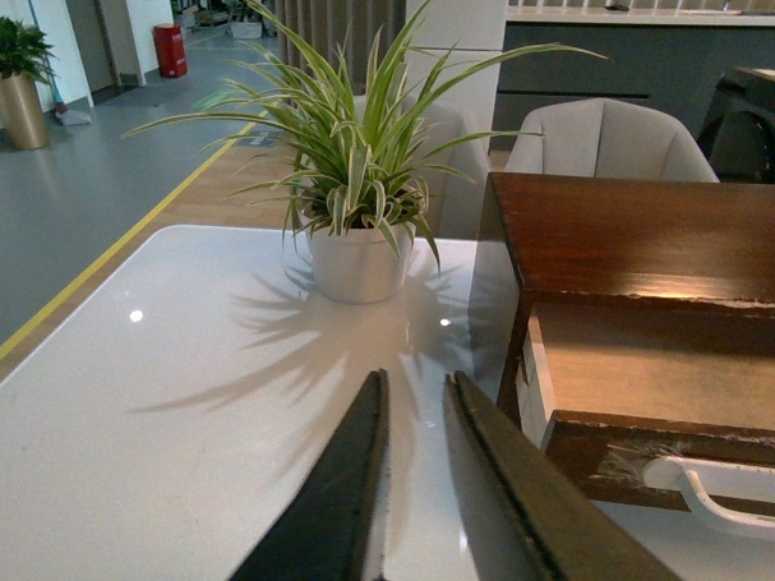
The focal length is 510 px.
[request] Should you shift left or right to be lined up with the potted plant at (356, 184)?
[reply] Looks like left.
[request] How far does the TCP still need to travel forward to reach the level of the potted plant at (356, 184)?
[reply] Roughly 0.377 m.
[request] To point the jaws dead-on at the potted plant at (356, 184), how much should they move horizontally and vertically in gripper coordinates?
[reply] Move the gripper 0.016 m left and 0.089 m down.
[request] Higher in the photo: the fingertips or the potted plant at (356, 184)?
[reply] In the photo, the potted plant at (356, 184) appears higher than the fingertips.
